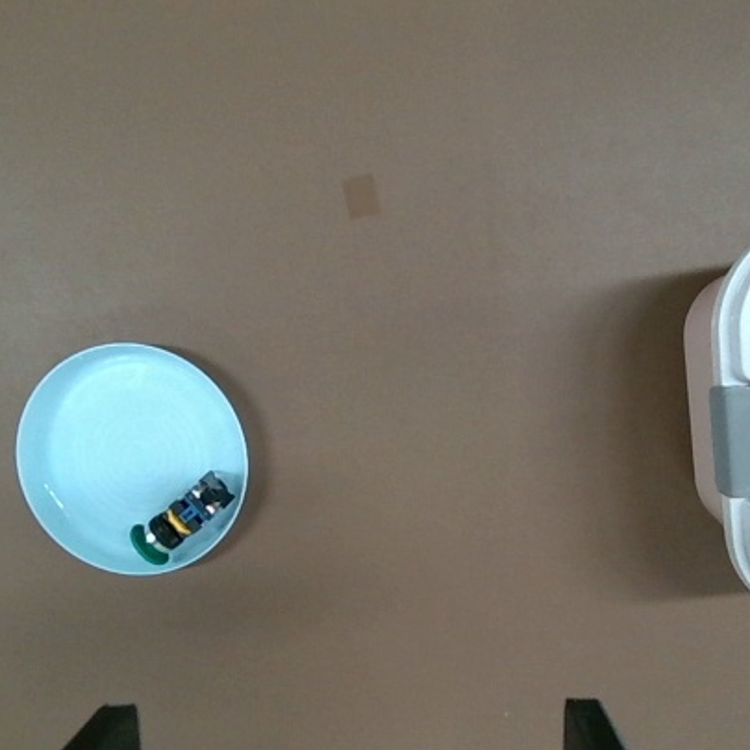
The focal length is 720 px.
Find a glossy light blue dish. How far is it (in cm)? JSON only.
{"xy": [123, 426], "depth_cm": 57.2}
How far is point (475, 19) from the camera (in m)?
0.517
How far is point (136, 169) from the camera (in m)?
0.543
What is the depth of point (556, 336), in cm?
54.9
